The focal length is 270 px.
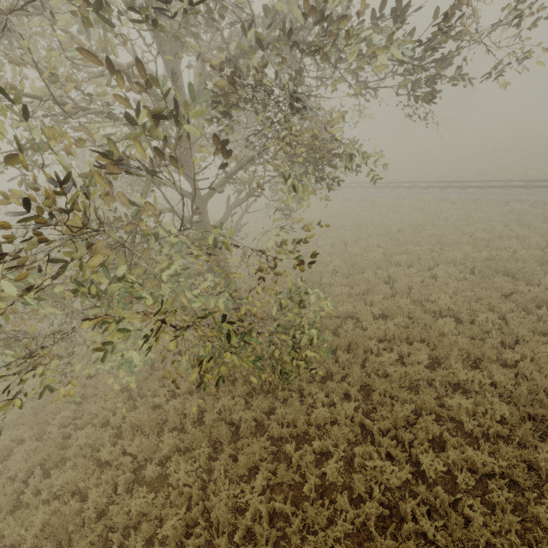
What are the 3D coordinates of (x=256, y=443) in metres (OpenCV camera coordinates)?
(-0.43, 4.12, 6.67)

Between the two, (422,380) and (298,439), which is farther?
(422,380)

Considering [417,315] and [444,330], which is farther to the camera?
[417,315]

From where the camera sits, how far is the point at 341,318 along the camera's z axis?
35.0 ft

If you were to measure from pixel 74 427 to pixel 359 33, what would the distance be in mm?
11974

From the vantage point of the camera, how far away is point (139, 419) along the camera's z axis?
7.68m

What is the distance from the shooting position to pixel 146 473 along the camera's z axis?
6590 millimetres

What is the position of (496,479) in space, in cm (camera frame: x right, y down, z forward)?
(452, 419, 558)

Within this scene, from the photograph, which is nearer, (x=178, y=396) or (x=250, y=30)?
(x=250, y=30)

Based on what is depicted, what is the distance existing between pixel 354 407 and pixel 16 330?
28.4 feet

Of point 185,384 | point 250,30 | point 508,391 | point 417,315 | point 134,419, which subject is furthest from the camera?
point 417,315

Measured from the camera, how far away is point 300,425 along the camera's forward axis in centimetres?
711

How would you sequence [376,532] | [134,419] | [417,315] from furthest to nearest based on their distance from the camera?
[417,315] > [134,419] > [376,532]

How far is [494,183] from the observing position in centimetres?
2011

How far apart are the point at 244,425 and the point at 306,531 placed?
2.53 m

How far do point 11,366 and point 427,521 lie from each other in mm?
6848

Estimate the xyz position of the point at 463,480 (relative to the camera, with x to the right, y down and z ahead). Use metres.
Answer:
(3.98, 4.34, 5.75)

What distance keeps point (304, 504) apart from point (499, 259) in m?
12.8

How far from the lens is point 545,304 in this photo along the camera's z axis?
965cm

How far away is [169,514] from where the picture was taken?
19.9 ft

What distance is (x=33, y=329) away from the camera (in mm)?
3564

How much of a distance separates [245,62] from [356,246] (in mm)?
11820

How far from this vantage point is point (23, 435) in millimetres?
8195
